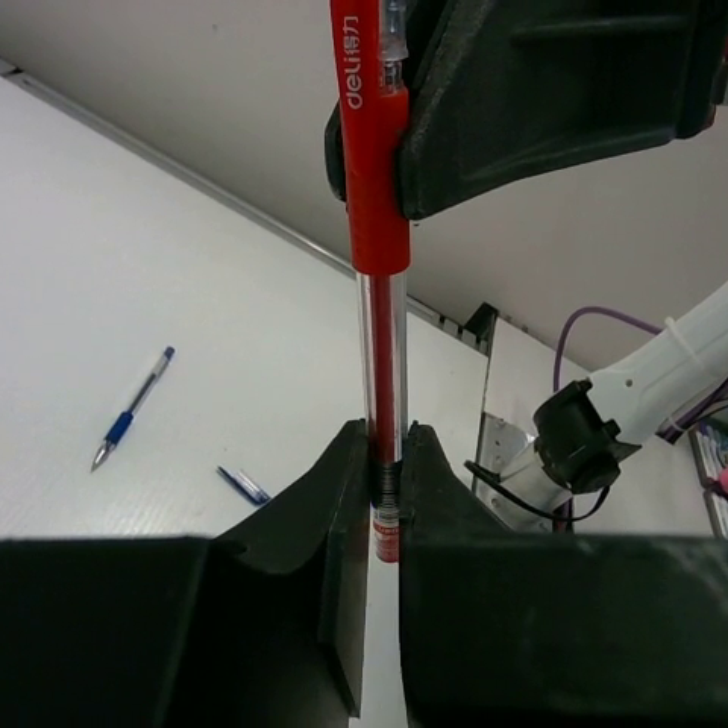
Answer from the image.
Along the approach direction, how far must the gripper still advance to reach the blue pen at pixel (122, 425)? 18.4 centimeters
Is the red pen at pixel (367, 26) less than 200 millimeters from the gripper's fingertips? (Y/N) Y
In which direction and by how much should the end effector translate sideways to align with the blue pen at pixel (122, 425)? left 22.0 centimeters
